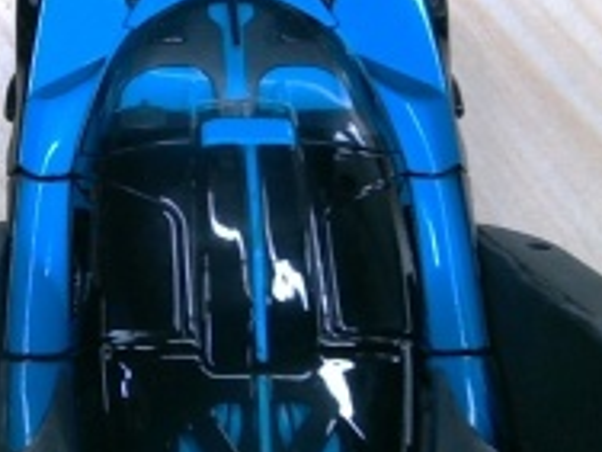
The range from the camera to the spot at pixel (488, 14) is 14.4 cm.
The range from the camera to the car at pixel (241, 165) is 7.6 cm.
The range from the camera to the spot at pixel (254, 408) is 6.8 cm.
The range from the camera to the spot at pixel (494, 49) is 14.1 cm.
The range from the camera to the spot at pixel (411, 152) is 8.8 cm.
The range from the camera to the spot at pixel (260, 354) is 7.0 cm.
